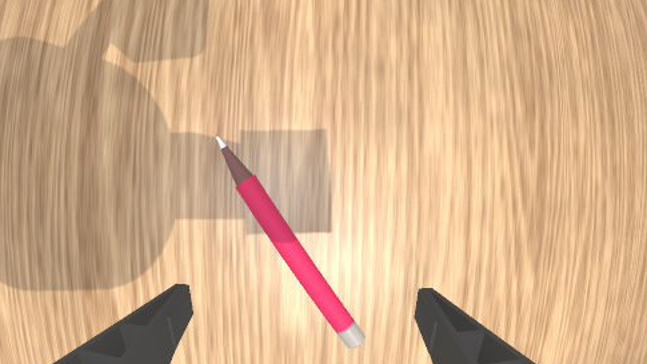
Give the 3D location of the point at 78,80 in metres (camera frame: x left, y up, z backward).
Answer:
(0.148, 0.060, -0.188)

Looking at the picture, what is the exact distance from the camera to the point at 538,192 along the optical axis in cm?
22.8

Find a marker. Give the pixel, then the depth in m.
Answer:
(292, 251), 0.194 m

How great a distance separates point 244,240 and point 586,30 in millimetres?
300

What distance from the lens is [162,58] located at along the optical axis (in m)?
0.196

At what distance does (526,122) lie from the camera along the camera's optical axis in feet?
0.743

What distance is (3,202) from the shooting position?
0.181 m

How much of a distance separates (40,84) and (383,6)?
22.1cm

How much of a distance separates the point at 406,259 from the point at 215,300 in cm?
11.2

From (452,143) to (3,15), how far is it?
31.8 cm

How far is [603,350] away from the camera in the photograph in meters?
0.241

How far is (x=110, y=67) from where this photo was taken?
7.53 inches

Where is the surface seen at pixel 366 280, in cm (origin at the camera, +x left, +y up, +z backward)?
(-2.5, -5.7, -21.2)

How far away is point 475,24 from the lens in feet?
0.727

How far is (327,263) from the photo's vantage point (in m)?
0.209

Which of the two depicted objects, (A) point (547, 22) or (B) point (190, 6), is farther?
(A) point (547, 22)

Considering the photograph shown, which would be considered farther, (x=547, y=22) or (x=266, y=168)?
(x=547, y=22)
